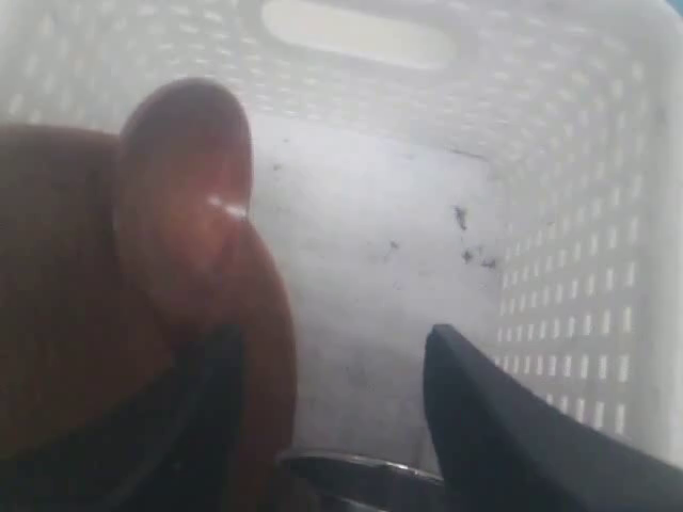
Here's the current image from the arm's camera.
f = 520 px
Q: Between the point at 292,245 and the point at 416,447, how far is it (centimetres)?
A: 8 centimeters
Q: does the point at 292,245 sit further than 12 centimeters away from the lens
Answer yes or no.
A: Yes
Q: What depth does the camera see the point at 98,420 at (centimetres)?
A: 8 centimeters
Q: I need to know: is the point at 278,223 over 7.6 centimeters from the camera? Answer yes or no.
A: Yes
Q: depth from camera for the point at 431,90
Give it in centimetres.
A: 16 centimeters
